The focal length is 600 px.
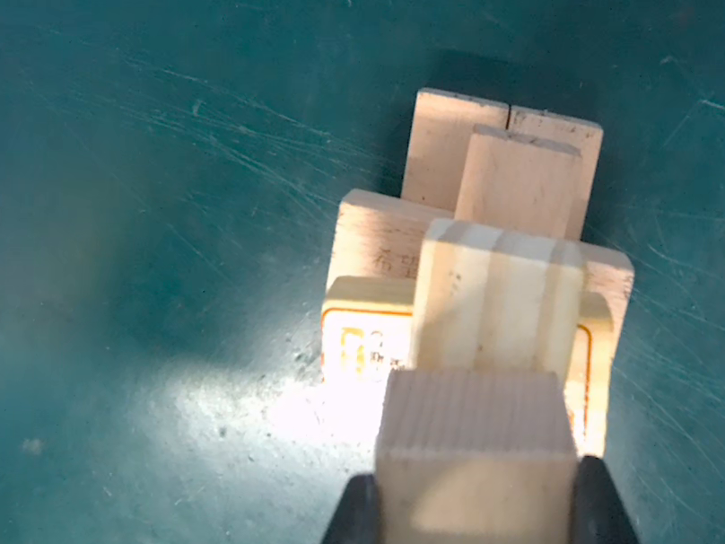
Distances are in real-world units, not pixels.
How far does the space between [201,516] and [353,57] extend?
155 mm

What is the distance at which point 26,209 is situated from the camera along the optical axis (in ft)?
0.683

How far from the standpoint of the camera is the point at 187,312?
8.14 inches

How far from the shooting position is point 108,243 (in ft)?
0.674

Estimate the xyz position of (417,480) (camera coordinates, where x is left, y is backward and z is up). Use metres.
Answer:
(-0.008, -0.085, -0.025)

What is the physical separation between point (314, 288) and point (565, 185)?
0.093 meters

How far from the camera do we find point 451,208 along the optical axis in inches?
6.30

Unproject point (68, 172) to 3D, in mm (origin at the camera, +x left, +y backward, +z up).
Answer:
(91, -200, 31)

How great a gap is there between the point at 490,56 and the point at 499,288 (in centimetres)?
8.2

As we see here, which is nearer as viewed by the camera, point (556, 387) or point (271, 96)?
point (556, 387)

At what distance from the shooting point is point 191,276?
7.96 inches

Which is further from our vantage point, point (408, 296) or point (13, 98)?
point (13, 98)

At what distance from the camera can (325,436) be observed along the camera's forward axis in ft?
0.688

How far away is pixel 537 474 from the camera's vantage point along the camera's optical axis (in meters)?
0.083

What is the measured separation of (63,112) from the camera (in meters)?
0.194

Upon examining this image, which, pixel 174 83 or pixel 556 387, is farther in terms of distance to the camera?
pixel 174 83

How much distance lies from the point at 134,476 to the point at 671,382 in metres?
0.179

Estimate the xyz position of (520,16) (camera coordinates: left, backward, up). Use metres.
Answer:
(-0.044, -0.153, 0.066)

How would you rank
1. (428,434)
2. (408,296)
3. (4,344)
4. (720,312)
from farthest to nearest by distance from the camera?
1. (4,344)
2. (720,312)
3. (408,296)
4. (428,434)

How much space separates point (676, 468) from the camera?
185 millimetres

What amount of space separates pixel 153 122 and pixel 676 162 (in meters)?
0.154

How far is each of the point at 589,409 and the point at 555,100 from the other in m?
0.079

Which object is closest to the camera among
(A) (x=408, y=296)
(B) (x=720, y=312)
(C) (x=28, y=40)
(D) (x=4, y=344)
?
(A) (x=408, y=296)
